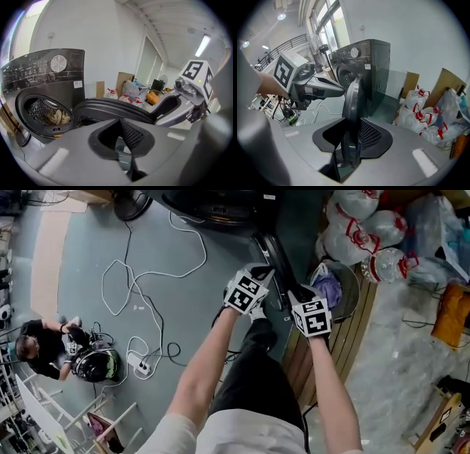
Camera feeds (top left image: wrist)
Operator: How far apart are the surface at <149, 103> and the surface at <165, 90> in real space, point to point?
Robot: roughly 269 cm
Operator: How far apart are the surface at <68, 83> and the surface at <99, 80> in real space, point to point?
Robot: roughly 88 cm
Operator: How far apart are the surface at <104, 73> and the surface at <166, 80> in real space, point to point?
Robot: roughly 316 cm
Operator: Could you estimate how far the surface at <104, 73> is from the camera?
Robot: Its depth is about 103 cm.
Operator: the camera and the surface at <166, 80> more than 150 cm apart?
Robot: Yes.
